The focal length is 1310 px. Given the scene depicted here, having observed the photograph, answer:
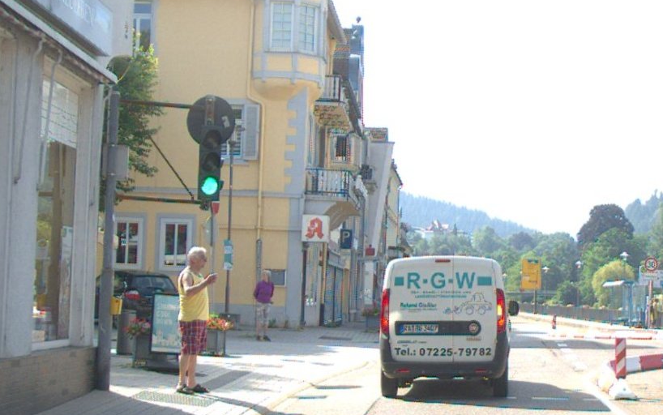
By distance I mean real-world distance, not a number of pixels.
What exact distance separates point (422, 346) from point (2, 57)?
693cm

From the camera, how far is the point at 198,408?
1494cm

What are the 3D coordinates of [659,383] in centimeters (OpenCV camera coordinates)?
(521, 266, 2040)

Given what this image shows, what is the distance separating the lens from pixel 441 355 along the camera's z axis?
17122 mm

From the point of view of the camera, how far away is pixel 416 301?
17248 millimetres

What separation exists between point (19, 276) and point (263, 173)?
2915 centimetres

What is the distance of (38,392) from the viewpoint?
529 inches

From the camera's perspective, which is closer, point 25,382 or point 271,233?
point 25,382

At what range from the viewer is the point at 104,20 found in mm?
15187

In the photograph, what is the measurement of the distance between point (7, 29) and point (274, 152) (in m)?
29.5

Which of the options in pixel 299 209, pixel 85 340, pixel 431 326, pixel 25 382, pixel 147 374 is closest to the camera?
pixel 25 382

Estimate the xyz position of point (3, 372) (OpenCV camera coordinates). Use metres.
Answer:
(-3.00, 1.45, 12.25)

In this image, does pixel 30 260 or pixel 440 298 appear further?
pixel 440 298

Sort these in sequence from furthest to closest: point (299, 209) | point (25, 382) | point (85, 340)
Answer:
1. point (299, 209)
2. point (85, 340)
3. point (25, 382)

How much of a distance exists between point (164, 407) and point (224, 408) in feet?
2.67

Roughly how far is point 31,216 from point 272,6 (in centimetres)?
2937

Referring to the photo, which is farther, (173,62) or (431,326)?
(173,62)

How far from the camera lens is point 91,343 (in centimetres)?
1575

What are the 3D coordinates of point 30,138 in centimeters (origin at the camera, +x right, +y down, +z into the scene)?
(-292, -63, 1309)

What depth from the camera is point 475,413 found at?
49.3ft

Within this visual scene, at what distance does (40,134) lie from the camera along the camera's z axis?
13.5m

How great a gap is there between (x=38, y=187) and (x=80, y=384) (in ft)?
8.70

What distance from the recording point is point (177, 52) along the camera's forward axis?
42.7 m
